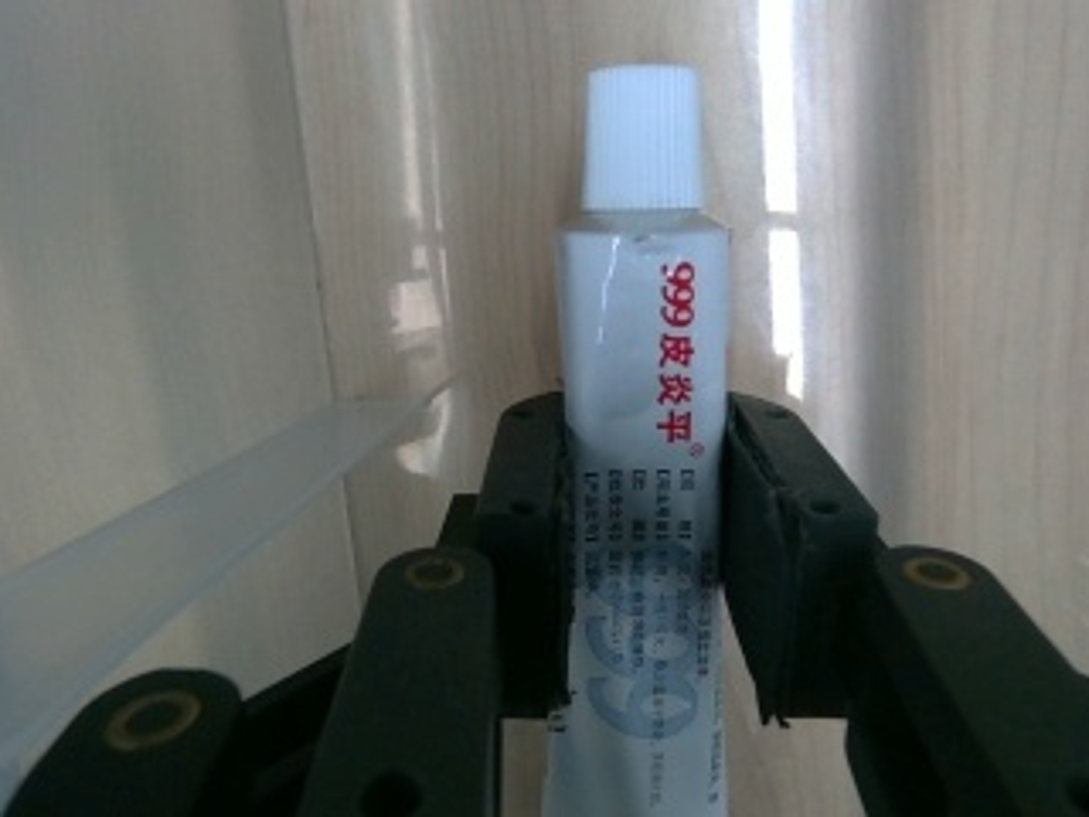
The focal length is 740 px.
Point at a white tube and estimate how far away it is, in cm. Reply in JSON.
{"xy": [641, 444], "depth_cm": 8.0}
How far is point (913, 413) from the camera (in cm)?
12.2
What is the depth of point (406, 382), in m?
0.123
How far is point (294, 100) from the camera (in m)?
0.115
